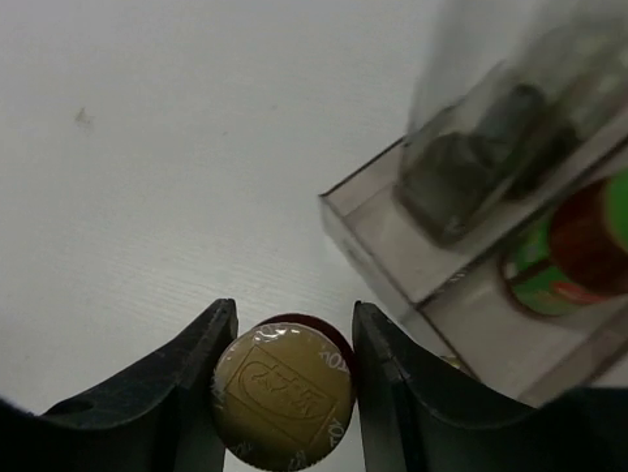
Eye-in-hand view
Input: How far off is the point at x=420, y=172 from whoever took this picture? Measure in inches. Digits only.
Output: 11.5
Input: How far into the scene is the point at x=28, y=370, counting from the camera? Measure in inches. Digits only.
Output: 12.3
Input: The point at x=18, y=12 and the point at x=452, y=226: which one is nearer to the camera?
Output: point at x=452, y=226
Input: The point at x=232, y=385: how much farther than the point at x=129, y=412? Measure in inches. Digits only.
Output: 1.1
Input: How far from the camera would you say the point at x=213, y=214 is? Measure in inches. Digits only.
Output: 13.1
